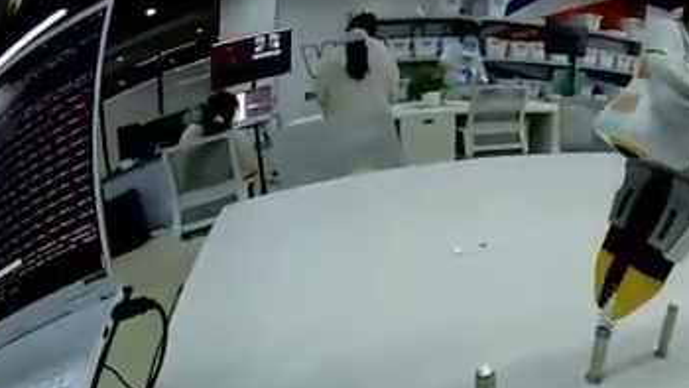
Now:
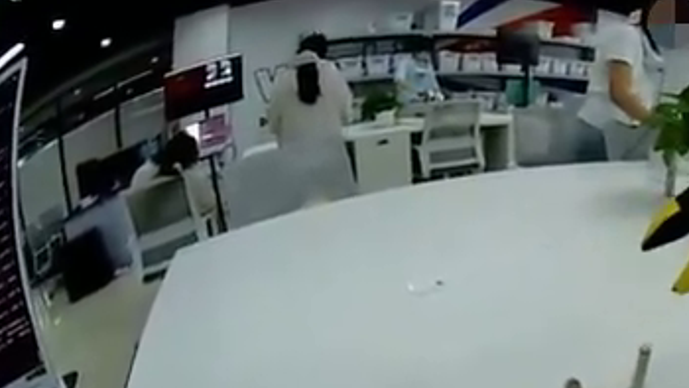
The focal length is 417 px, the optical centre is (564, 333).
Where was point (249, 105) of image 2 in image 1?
[295, 79]
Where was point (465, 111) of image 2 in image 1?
[511, 97]
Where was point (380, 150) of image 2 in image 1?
[426, 129]
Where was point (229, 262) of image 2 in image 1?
[278, 215]
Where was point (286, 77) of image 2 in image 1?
[334, 54]
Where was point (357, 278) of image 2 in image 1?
[404, 237]
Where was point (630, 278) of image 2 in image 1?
hidden
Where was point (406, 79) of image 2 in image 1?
[453, 62]
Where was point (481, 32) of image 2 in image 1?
[529, 21]
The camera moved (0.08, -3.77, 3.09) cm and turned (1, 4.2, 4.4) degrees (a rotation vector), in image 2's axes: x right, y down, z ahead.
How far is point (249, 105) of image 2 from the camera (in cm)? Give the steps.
Same point in image 1: (295, 79)
Lens distortion: too large to triangulate
Depth by eye: about 349.1 cm
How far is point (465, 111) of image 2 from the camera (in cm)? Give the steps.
Same point in image 1: (511, 97)
Lens distortion: too large to triangulate
Depth by eye: about 271.3 cm
